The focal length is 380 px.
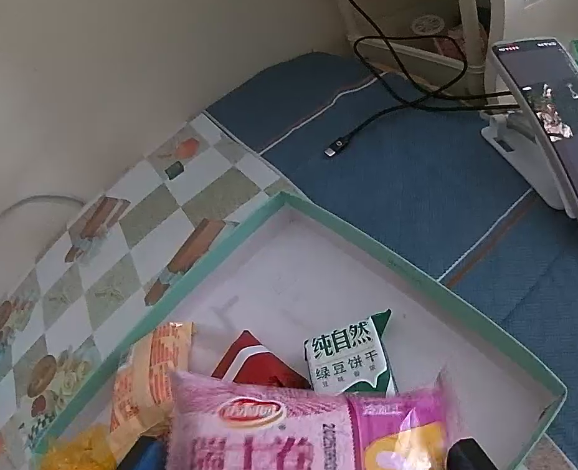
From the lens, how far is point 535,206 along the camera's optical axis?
0.781 ft

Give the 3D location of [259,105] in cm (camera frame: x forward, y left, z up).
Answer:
(43.8, 3.5, 15.6)

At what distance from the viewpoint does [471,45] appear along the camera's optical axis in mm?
344

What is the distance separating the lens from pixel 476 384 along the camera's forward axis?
0.580 feet

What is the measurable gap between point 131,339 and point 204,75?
0.359 metres

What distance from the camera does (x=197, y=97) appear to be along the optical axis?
0.480 meters

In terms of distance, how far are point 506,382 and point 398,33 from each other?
0.510 m

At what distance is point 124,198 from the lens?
41.6cm

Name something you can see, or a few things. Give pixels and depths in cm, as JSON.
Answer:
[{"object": "pink roll pack", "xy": [297, 467], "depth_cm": 8.2}]

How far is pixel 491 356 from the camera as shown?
7.15 inches

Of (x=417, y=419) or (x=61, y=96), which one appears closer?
(x=417, y=419)

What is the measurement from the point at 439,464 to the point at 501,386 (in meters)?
0.114

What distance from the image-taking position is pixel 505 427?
15.7 centimetres

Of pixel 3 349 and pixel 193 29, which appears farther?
pixel 193 29

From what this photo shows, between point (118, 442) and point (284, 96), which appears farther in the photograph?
point (284, 96)

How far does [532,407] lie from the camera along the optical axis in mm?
157

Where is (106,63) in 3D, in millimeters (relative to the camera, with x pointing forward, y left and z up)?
(391, 212, 219)

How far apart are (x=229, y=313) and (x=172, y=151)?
0.813 feet
